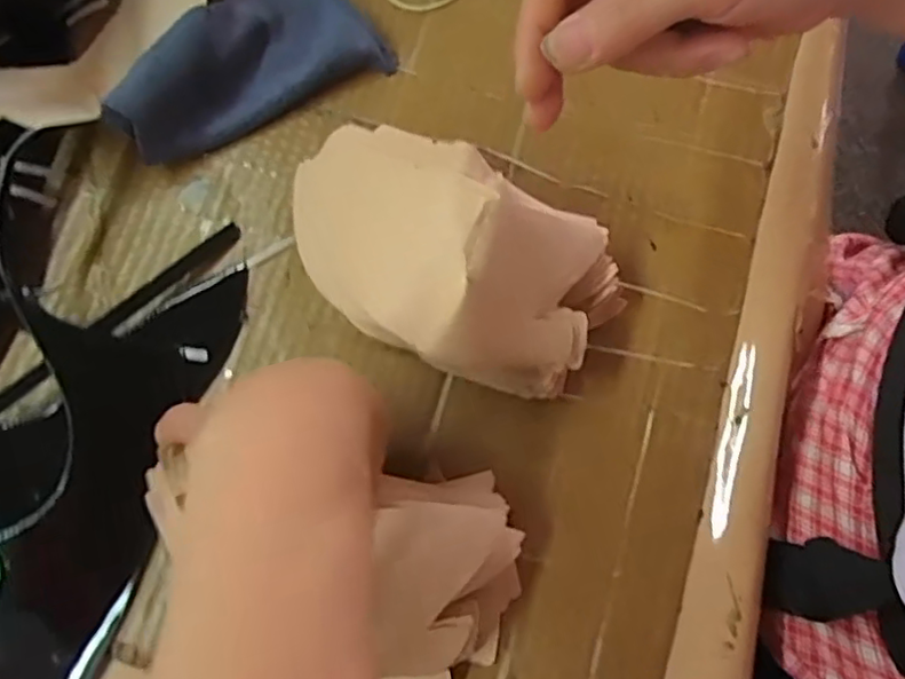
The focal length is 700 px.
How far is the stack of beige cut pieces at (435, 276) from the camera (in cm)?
32.6
